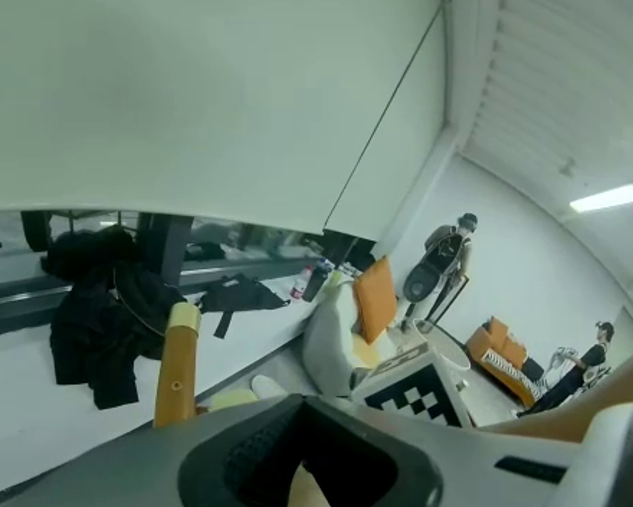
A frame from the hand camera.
<question>Which is closer to the camera if you compare the post at (174, 357) and the point at (219, 416)?</question>
<answer>It looks like the point at (219, 416) is nearer.</answer>
<question>Which is closer to the camera if you compare the point at (186, 268) and the point at (144, 138)?</question>
<answer>It looks like the point at (144, 138) is nearer.</answer>
<question>Which is closer to the camera if you compare the point at (189, 383) and the point at (194, 293)?</question>
<answer>It looks like the point at (189, 383) is nearer.</answer>
